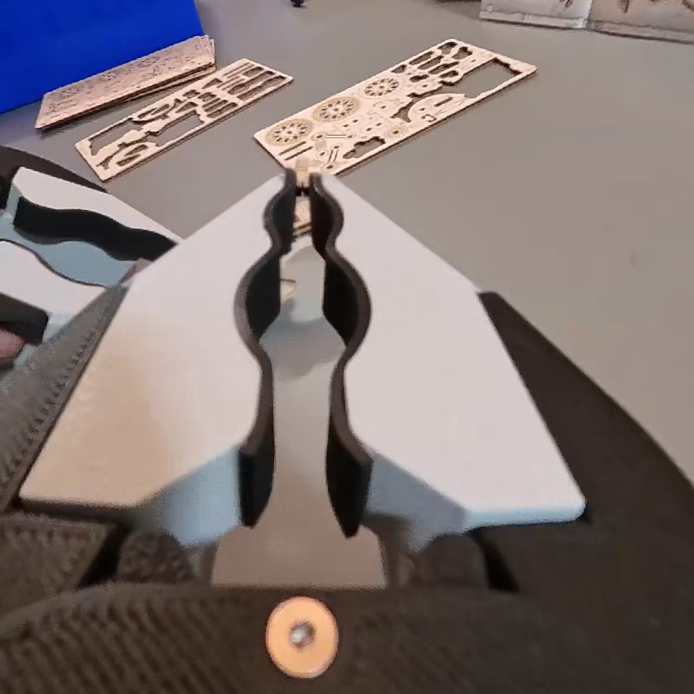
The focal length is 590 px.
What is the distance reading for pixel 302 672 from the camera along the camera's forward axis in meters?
0.058

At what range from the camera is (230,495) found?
74 millimetres

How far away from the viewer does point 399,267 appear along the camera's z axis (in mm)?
100

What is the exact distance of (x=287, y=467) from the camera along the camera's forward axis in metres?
0.217

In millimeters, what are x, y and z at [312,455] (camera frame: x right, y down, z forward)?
(-13, 35, 217)

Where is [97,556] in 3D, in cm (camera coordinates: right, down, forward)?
(-2.5, 2.0, 6.3)

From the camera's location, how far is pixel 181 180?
36.9cm

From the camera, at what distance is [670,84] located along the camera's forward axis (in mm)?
310

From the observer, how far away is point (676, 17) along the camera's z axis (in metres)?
0.327

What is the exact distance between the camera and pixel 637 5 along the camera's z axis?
1.117 ft

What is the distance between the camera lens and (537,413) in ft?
0.261

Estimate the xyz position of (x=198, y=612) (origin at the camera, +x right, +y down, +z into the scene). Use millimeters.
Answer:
(-13, 22, 56)
